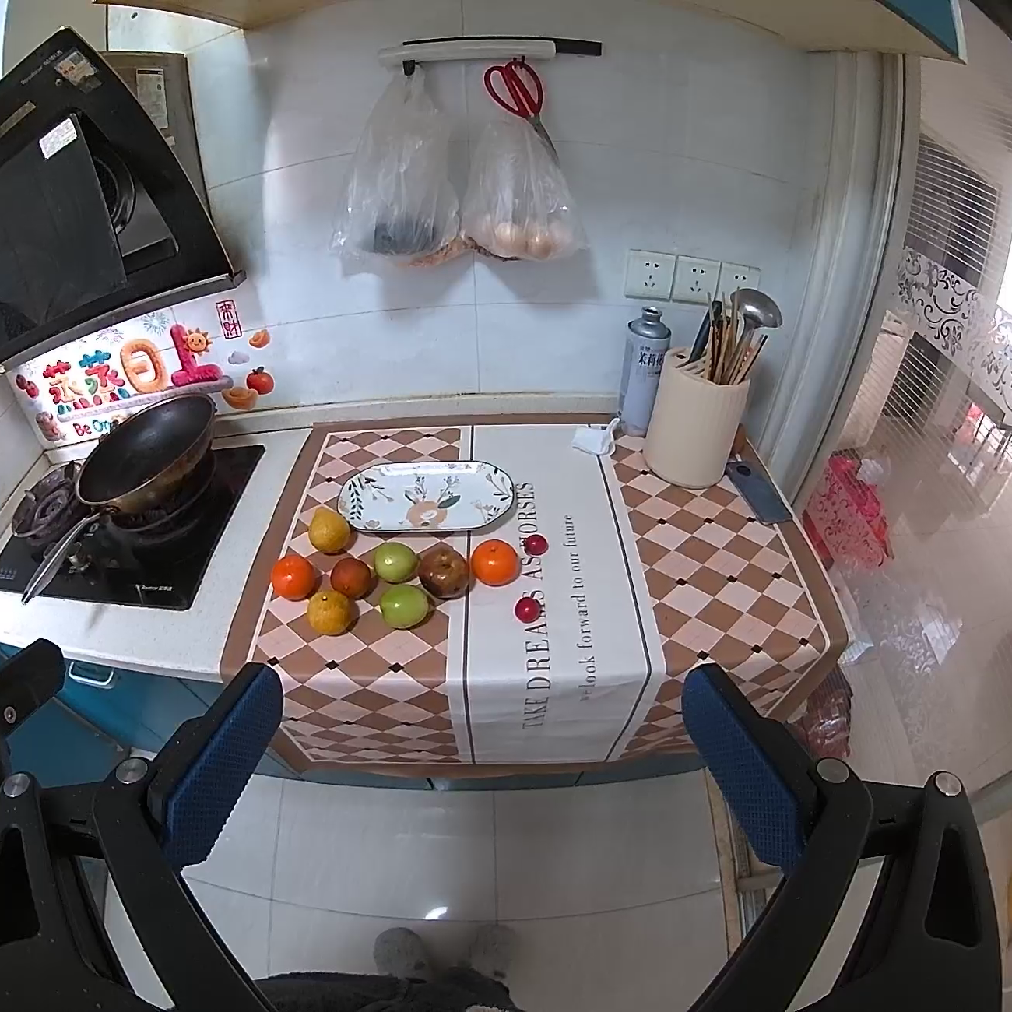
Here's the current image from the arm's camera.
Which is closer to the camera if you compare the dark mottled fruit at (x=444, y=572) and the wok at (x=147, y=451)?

The closer one is the dark mottled fruit.

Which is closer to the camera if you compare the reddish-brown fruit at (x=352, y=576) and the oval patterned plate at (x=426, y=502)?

The closer one is the reddish-brown fruit.

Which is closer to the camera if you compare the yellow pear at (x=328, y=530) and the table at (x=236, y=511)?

The closer one is the yellow pear.

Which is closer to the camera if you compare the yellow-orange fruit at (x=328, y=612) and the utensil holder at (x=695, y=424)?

The closer one is the yellow-orange fruit.

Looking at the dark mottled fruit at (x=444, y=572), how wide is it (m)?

About 0.064 m.

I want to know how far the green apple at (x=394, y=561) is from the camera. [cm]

Around 62.7 cm.

